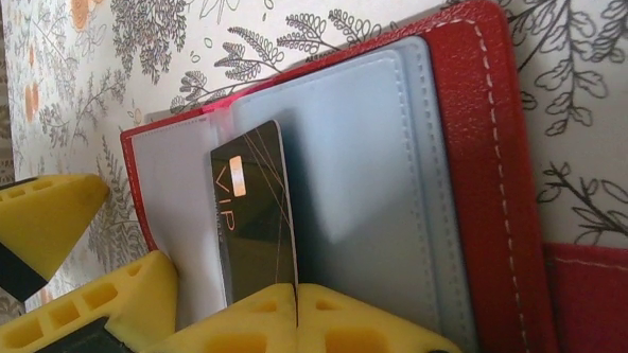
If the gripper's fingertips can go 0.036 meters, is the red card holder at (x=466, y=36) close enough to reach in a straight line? No.
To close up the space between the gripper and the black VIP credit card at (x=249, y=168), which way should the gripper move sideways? Left.
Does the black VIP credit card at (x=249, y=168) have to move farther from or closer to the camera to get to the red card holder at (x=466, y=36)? Closer.
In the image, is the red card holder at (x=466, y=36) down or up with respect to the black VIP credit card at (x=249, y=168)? Up.
